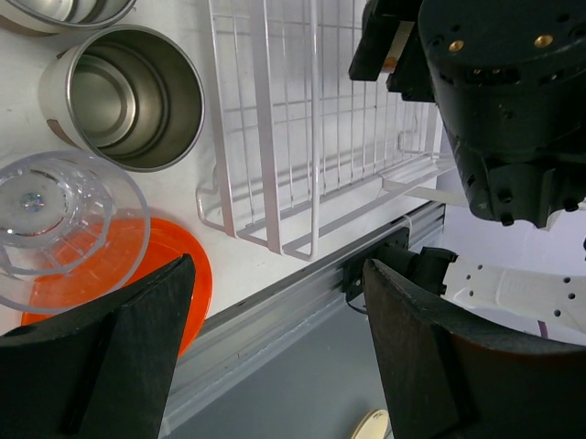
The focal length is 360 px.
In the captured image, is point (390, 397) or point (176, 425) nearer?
point (390, 397)

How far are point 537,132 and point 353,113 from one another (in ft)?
1.245

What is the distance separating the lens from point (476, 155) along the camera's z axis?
15.5cm

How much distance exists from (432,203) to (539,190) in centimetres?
64.0

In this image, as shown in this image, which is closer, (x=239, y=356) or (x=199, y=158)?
(x=199, y=158)

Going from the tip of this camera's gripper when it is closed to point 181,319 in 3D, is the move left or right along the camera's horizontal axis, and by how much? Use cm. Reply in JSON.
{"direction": "left", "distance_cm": 3.6}

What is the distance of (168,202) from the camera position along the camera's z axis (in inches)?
12.33

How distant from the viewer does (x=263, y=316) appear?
436 millimetres

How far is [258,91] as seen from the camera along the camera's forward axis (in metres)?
0.235

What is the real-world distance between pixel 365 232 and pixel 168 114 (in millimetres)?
403

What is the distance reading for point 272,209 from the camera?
26.1cm

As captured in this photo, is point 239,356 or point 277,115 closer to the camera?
point 277,115

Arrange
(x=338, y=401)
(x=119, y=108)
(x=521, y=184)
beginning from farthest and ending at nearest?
(x=338, y=401) > (x=119, y=108) > (x=521, y=184)

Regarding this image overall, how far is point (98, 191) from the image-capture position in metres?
0.247

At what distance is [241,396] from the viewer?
43.7cm

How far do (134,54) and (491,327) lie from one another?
246 mm

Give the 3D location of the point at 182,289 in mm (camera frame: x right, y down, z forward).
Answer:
(-42, 26, 136)

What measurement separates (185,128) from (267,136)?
0.178 feet

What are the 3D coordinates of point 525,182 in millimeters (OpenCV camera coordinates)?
(99, -17, 151)

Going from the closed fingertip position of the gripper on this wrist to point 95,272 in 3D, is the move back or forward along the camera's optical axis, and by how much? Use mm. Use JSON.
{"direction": "forward", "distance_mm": 69}

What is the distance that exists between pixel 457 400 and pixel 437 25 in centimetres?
10.3

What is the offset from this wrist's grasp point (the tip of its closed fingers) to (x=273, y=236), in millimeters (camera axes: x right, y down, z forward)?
(-8, -7, 121)

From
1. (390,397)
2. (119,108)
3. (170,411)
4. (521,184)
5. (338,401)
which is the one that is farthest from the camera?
(338,401)

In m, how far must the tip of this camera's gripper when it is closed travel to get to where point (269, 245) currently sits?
0.128

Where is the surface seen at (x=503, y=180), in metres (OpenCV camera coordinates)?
(0.090, -0.018, 0.151)

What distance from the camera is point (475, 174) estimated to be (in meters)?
0.162

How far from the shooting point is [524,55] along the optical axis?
0.095 m
